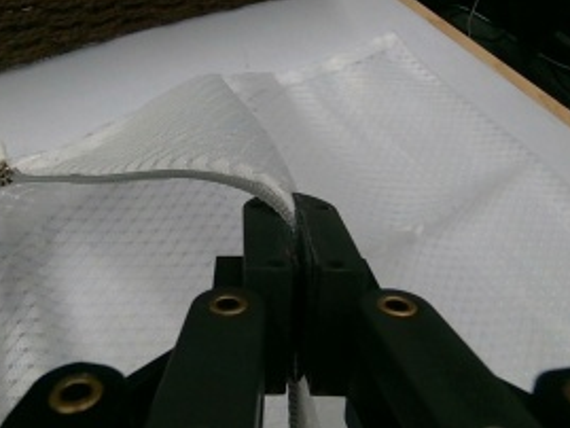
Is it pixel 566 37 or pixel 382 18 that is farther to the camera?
pixel 566 37

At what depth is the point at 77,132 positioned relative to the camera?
244 millimetres

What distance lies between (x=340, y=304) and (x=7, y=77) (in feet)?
0.86

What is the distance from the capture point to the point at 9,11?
233 millimetres

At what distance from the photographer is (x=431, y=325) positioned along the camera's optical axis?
0.07 m

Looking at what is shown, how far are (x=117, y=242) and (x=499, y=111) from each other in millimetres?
274

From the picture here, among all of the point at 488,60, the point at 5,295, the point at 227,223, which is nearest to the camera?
the point at 5,295

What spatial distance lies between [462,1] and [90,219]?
1.87 metres

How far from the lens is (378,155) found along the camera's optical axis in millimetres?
282

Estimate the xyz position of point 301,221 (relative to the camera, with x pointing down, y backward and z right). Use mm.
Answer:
(2, -99, 3)

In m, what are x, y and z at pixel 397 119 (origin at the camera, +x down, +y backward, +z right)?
(-0.061, -0.305, 0.072)

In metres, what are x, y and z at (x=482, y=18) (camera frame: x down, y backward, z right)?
(-0.723, -1.760, 0.720)

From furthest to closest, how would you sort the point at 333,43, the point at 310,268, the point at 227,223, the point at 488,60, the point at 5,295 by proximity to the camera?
1. the point at 488,60
2. the point at 333,43
3. the point at 227,223
4. the point at 5,295
5. the point at 310,268

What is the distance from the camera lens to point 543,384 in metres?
0.06

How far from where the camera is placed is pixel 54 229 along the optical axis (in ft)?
0.68

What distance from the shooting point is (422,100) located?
1.058 feet

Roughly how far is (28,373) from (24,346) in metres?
0.01

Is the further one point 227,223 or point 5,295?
point 227,223

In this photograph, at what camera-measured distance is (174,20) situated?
0.31 m

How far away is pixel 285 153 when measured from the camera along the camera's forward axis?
10.51 inches

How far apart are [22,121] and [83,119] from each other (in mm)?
32

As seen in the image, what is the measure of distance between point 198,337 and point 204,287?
0.14 metres

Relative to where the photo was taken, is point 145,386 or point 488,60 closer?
point 145,386
